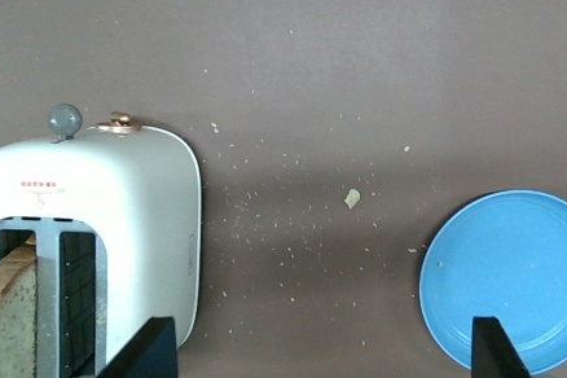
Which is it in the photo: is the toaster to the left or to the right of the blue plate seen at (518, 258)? left
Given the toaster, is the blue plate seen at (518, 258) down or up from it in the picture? down
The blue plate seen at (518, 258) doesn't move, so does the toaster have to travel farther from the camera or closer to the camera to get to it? farther
